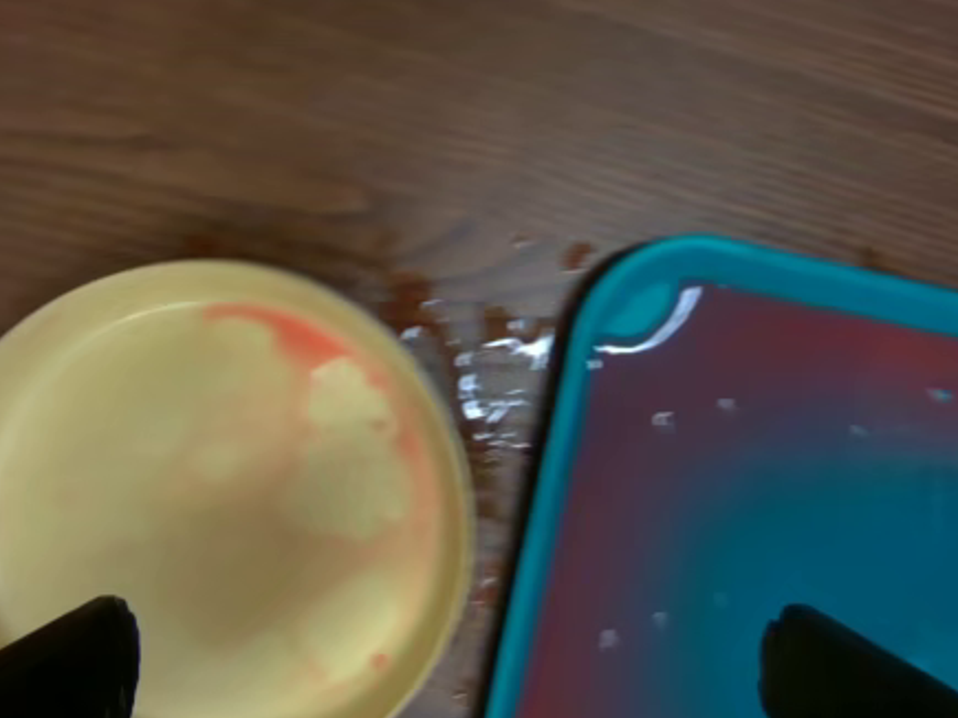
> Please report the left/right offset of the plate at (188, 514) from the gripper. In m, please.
left 0.101
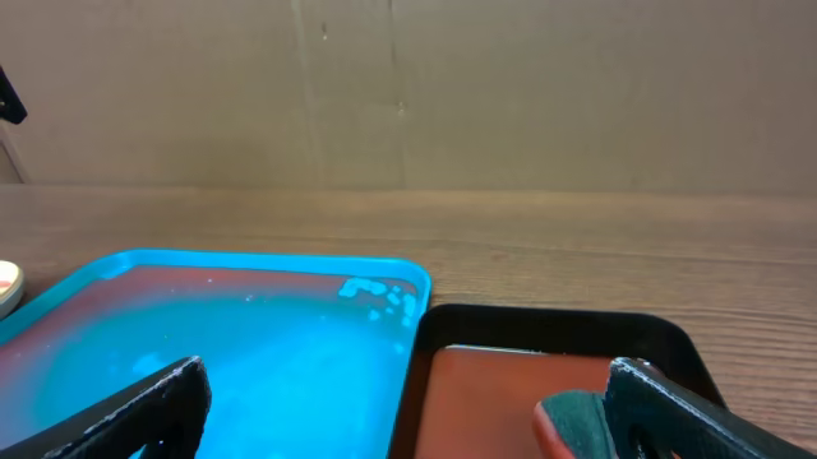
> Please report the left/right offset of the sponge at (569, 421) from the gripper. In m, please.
right 0.098
